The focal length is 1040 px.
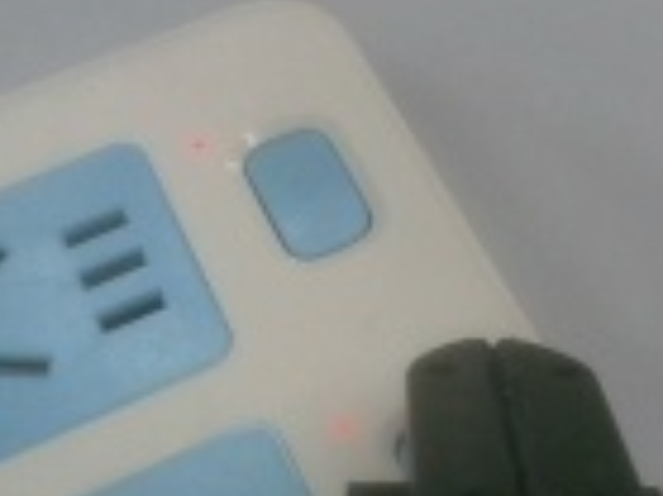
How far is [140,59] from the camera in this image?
14.2 centimetres

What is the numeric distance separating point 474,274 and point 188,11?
3.44 inches

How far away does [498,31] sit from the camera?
179 mm

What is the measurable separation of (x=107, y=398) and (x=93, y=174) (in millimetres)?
31

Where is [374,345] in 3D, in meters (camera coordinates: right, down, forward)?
(0.005, 0.011, 0.118)

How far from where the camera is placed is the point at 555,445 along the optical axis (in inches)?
3.28

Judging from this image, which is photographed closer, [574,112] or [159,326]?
[159,326]

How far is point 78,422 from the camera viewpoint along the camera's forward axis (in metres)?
0.12

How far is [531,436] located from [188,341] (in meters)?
0.05

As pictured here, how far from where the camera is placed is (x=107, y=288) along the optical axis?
12.4 centimetres

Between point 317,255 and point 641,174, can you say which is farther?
point 641,174

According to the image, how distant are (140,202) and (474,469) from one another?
6.4 cm

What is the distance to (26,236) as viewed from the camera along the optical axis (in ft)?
0.42

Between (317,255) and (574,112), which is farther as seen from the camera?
(574,112)

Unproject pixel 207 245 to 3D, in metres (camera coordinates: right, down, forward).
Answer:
(-0.015, 0.000, 0.126)

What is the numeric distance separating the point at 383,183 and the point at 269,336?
0.081 feet

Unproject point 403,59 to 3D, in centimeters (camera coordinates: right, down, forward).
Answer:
(1.2, -3.1, 17.8)

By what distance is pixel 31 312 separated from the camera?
12.3 centimetres

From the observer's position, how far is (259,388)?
0.12 m

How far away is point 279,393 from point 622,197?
7.2cm

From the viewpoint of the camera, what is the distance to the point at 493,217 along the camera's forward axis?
160 mm
